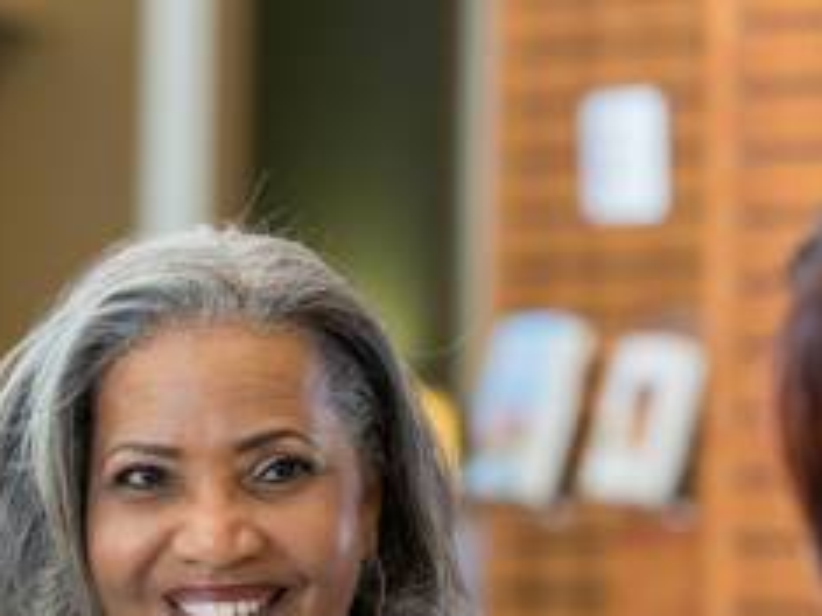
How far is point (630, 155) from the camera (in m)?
8.549
